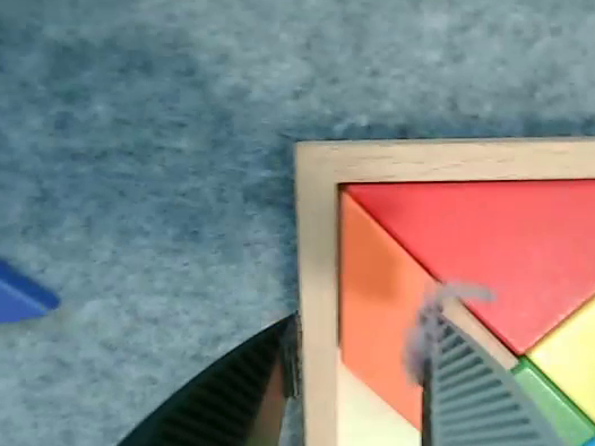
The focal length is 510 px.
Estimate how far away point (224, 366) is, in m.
0.109
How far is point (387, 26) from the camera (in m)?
0.128
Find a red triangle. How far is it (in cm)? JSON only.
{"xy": [543, 241], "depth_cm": 13.4}
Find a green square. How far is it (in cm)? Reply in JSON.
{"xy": [572, 426], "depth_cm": 15.1}
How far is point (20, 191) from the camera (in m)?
0.141
